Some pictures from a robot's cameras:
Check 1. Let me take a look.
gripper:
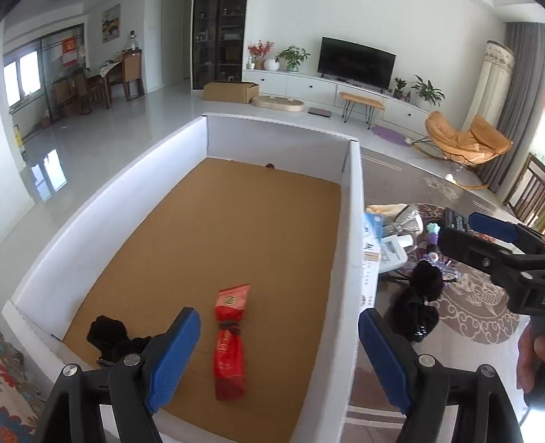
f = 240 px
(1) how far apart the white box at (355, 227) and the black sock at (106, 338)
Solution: 26.7 cm.
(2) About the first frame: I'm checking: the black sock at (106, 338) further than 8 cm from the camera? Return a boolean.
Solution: True
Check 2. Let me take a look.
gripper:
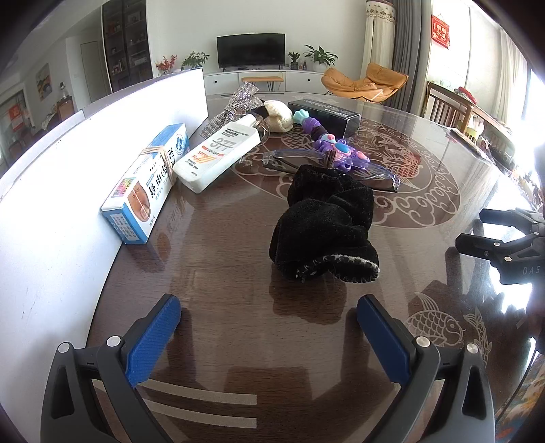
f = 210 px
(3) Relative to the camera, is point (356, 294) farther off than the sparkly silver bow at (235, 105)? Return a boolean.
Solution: False
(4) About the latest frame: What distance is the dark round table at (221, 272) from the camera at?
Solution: 12.7 cm.
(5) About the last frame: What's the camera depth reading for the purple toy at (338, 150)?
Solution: 19.1 cm.
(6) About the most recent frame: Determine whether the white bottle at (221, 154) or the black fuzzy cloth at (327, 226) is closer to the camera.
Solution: The black fuzzy cloth.
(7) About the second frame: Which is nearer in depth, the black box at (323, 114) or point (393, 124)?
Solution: The black box at (323, 114).
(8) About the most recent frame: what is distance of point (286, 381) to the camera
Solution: 8.6 cm.
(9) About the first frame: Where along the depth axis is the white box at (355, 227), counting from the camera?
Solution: 21.8 cm.
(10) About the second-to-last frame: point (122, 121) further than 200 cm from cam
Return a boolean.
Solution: True
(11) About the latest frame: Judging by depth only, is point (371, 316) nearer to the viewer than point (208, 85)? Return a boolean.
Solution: True
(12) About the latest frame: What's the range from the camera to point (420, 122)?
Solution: 41.8 cm.
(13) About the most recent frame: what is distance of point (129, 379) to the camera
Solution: 4.6 cm.
